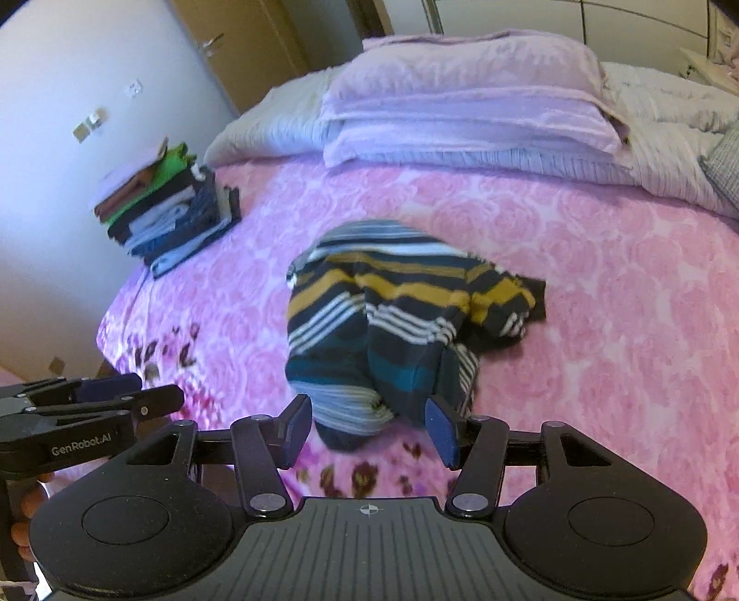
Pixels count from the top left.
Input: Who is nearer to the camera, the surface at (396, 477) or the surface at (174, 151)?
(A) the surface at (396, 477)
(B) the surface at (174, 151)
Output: (A)
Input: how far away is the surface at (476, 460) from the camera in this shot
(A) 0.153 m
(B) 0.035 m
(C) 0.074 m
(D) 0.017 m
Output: (C)
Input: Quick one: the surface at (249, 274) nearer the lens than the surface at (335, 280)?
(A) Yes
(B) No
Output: (B)
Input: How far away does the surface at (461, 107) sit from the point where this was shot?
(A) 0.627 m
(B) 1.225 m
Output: (A)
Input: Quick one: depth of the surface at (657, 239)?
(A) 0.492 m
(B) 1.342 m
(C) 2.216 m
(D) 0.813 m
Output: (A)
